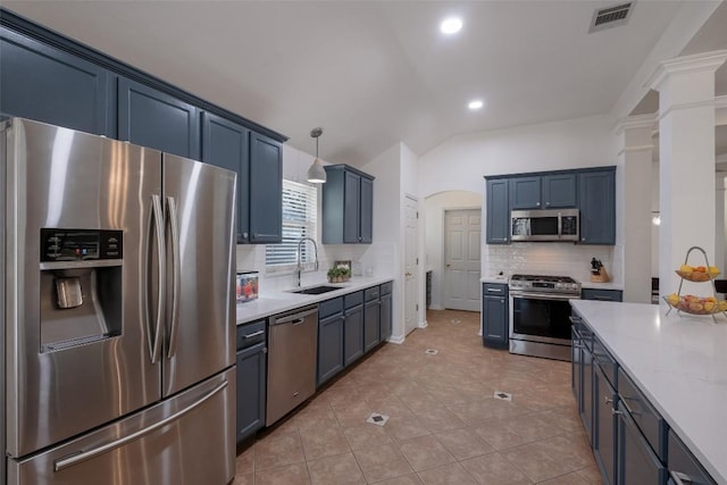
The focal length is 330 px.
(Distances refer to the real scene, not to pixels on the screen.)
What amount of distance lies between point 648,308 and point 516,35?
7.92ft

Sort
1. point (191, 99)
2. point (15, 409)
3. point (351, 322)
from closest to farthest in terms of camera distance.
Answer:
point (15, 409)
point (191, 99)
point (351, 322)

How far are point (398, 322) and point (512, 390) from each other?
176 cm

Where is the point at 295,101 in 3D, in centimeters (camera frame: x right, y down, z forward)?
(-62, -130, 306)

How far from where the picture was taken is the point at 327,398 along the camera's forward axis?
9.90 ft

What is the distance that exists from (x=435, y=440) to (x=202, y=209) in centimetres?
219

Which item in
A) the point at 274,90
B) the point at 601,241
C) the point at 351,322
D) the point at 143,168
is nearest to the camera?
the point at 143,168

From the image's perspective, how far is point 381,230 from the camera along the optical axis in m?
4.82

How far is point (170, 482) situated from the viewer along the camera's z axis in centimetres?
151

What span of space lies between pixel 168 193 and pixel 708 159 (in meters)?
3.63

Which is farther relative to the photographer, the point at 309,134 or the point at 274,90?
the point at 309,134

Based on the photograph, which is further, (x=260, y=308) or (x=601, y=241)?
(x=601, y=241)

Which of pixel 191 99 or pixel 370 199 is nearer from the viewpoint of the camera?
pixel 191 99

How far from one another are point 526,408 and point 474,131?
389 centimetres

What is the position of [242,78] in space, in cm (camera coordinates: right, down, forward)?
(-92, -125, 254)

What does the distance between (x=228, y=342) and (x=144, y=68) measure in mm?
1809

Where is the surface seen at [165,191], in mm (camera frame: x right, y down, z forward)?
(-892, -230, 1497)

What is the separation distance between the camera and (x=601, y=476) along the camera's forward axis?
6.43ft

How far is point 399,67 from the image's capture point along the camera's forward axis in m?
3.25

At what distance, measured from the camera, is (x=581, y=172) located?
4320 millimetres

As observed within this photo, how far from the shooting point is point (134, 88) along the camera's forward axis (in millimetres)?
1836

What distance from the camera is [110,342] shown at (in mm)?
1304

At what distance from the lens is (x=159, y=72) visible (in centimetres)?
219
